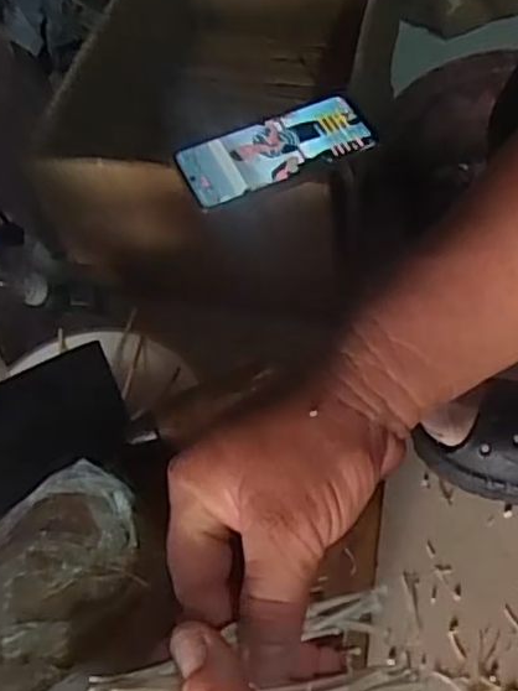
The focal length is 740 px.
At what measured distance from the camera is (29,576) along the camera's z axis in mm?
416

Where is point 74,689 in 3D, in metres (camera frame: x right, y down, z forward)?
(-0.084, 0.160, 0.362)

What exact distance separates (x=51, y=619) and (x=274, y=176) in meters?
0.354

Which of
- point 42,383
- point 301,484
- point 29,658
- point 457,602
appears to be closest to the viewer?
point 301,484

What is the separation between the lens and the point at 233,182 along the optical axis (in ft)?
1.939

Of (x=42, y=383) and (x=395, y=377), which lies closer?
(x=395, y=377)

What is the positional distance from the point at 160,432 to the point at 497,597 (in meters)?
0.380

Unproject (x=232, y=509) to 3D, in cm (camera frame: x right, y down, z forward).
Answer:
(-0.9, 5.9, 27.1)

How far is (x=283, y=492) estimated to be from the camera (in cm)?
25.8

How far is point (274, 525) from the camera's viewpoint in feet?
0.845

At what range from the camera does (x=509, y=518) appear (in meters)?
0.677

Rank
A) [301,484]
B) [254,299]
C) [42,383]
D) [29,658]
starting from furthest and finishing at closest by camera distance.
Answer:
1. [254,299]
2. [42,383]
3. [29,658]
4. [301,484]

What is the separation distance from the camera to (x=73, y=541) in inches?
16.67

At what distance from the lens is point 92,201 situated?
26.31 inches

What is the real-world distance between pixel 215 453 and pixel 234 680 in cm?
7.5

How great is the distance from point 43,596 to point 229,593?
6.53 inches

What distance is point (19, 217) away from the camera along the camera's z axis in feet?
2.754

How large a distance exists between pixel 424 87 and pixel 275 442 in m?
0.662

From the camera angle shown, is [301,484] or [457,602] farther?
[457,602]

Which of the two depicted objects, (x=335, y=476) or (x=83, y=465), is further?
(x=83, y=465)

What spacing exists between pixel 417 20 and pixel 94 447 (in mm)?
808

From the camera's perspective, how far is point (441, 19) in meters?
0.993

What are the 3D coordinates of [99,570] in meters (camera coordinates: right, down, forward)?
(-0.086, 0.124, 0.423)
